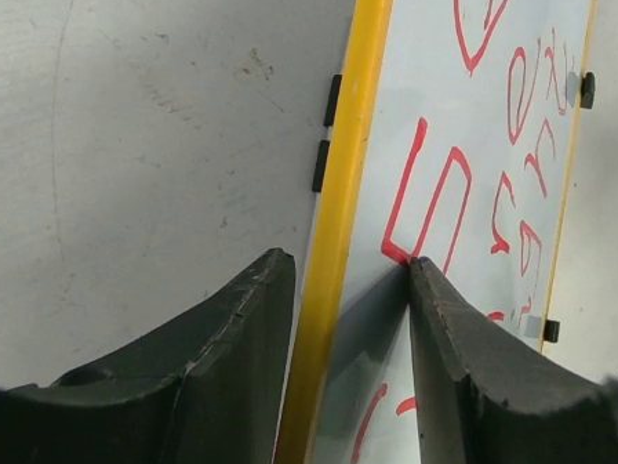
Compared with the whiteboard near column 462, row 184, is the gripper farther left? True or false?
True.
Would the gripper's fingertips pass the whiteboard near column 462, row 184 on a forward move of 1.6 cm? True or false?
False.
